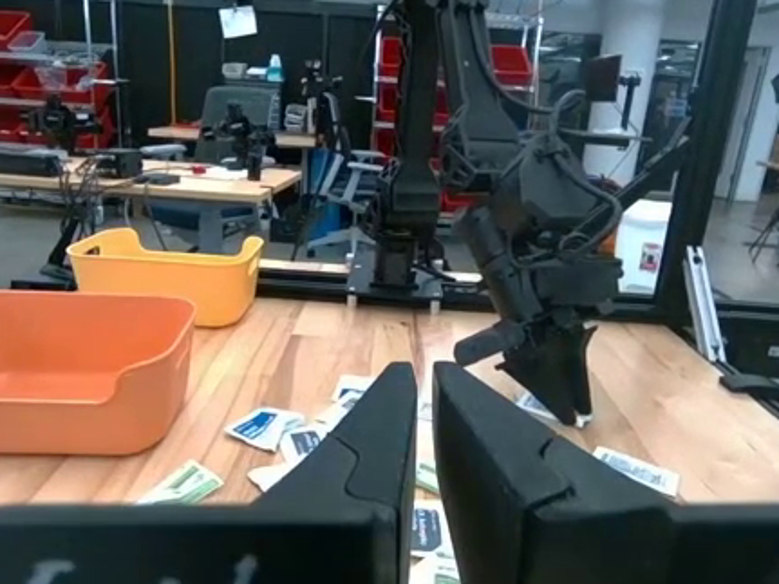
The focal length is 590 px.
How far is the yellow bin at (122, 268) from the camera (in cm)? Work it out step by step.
Actual size: about 19.2 cm
Edges: (75, 271), (255, 283)
Size in pixels = sqrt((255 - 75)^2 + (283 - 271)^2) = 180 px
Depth = focal length * actual size / size in pixels = 590 * 19.2 / 180 = 62.9 cm
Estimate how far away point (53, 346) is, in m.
0.512
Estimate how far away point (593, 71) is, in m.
3.938
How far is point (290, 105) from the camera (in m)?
4.707
